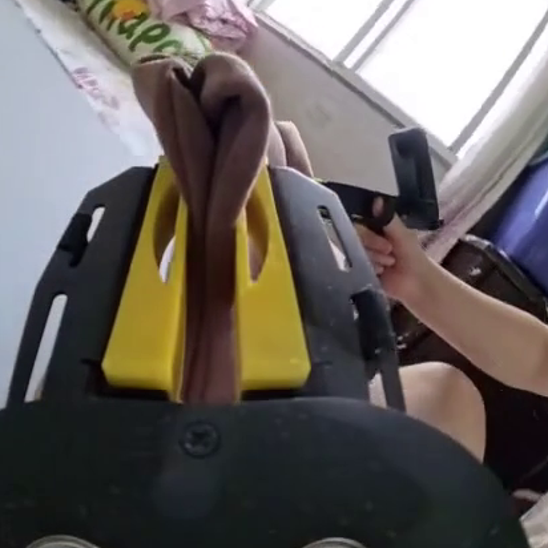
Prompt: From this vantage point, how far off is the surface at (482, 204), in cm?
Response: Roughly 124.8 centimetres from the viewpoint.

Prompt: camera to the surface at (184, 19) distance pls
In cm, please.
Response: 120.1 centimetres.

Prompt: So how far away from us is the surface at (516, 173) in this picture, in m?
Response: Roughly 1.167 metres from the viewpoint.

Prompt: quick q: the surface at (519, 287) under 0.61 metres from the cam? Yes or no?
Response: No

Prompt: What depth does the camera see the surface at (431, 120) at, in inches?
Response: Roughly 62.5 inches.

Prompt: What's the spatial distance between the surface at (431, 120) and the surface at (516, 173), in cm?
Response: It's about 57.6 centimetres.

